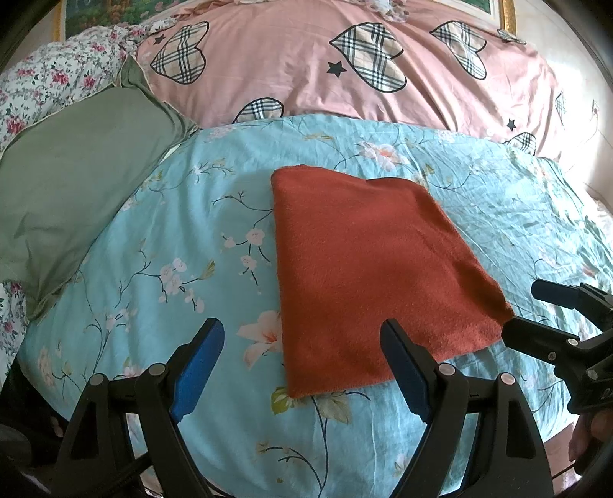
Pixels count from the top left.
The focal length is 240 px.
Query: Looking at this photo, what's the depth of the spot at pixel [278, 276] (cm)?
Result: Around 25cm.
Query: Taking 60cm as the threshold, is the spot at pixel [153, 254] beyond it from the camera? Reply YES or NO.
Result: NO
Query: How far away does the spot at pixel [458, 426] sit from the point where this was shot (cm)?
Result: Roughly 4cm.
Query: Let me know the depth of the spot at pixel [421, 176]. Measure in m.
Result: It's roughly 0.40m from the lens.
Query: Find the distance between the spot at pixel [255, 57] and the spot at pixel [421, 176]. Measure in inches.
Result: 19in
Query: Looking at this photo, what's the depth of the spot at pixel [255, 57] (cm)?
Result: Close to 42cm.
